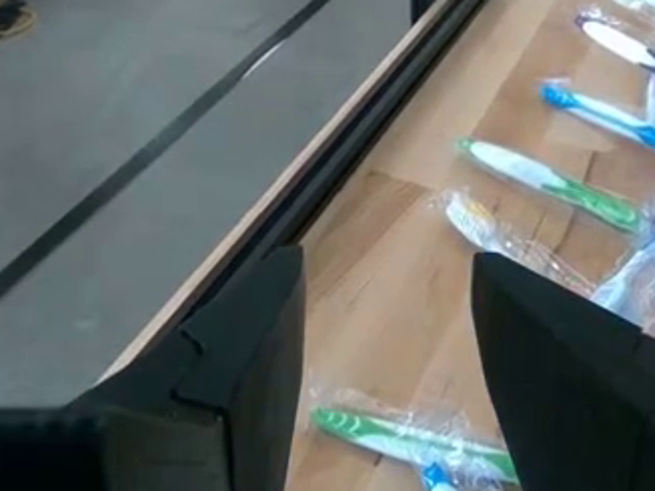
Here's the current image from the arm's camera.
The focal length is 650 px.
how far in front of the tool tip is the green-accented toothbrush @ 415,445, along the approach 11.0 cm
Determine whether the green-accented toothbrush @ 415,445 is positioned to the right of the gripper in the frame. Yep
